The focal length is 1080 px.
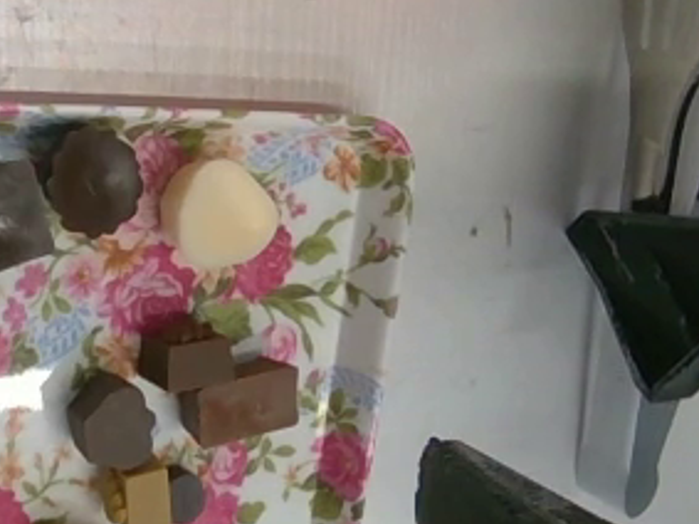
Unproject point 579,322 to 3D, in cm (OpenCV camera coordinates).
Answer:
(8.7, 2.5, 45.2)

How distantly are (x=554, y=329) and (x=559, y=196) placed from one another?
5.4cm

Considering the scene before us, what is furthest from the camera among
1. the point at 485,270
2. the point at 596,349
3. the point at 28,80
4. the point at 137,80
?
the point at 596,349

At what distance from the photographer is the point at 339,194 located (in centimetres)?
35.8

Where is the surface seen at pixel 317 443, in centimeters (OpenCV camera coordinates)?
(-1.2, 6.4, 38.1)

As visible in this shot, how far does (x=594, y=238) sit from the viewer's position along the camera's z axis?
417 millimetres

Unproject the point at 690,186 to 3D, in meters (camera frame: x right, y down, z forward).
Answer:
(0.124, -0.027, 0.441)

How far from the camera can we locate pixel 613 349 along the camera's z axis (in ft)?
1.537

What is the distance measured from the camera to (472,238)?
15.91 inches

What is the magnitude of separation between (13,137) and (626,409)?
298 millimetres

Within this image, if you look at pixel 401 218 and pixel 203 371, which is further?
pixel 401 218

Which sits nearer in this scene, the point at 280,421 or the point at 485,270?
the point at 280,421

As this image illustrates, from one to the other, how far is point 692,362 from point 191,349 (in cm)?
16.5

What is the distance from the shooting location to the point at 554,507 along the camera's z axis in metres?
0.119

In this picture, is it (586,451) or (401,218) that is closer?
(401,218)

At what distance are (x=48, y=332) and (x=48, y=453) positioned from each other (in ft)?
0.129

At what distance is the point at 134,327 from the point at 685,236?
19.0 centimetres

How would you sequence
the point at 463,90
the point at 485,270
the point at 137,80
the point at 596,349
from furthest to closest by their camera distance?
1. the point at 596,349
2. the point at 485,270
3. the point at 463,90
4. the point at 137,80

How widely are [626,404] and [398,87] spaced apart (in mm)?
189

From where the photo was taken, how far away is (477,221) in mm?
404

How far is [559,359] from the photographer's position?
0.451 m

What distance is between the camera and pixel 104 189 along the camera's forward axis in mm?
283

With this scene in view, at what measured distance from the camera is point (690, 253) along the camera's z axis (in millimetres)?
390
